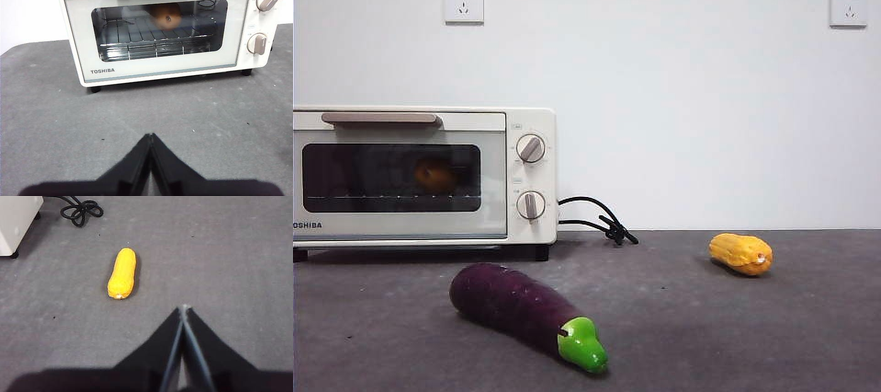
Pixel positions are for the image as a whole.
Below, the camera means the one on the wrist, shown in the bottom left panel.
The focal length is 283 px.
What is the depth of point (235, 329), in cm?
49.9
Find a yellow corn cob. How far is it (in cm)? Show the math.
Location: (122, 274)
Edge pixels: (112, 272), (134, 275)
Apparent size = √((134 − 112)² + (275 − 272)²) = 22 px
Physical size ≈ 4.4 cm
Distance = focal length × physical size / apparent size = 283 × 4.4 / 22 = 56.6 cm
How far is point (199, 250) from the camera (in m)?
0.644
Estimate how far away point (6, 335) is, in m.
0.474
